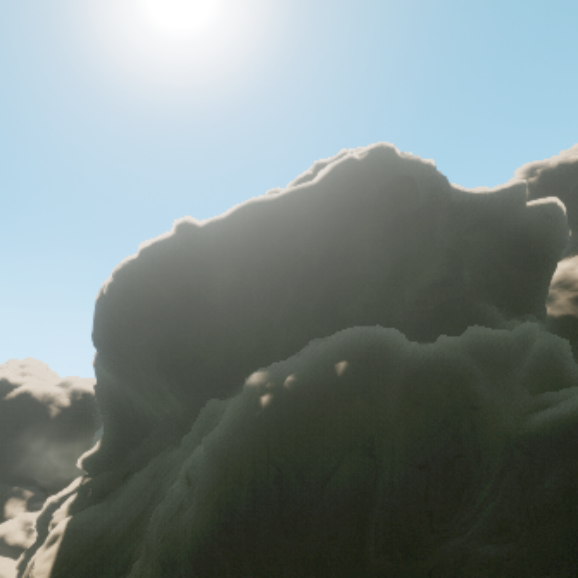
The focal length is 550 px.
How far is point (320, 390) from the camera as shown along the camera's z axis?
28242 millimetres

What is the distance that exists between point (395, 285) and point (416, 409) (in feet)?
75.0

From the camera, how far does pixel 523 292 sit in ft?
192

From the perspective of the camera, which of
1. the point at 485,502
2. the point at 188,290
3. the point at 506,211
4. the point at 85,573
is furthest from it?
the point at 506,211

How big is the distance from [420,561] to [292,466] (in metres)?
6.88

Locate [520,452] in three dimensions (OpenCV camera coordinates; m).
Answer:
(11.34, 8.15, 30.39)

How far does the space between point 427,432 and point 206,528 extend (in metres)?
11.2

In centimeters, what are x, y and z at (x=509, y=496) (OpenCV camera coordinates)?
(1063, 1016, 2996)

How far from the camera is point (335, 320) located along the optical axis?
45.9 meters

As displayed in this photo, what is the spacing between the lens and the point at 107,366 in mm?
56536

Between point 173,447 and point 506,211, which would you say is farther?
point 506,211

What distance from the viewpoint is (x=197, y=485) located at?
28.3 meters

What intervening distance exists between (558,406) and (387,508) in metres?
10.3

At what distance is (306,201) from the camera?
168 feet

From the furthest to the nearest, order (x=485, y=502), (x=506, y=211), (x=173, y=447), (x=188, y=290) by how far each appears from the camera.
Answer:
(x=506, y=211) → (x=188, y=290) → (x=173, y=447) → (x=485, y=502)

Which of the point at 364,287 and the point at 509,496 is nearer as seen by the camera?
the point at 509,496

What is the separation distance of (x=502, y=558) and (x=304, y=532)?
8.65 metres

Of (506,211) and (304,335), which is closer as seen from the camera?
(304,335)

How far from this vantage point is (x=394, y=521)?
2669 cm

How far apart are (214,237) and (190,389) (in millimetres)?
14400

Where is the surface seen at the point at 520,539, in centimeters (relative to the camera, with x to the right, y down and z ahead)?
(1045, 1154, 2832)

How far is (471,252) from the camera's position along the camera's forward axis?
56930 millimetres

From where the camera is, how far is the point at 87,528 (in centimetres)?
4502
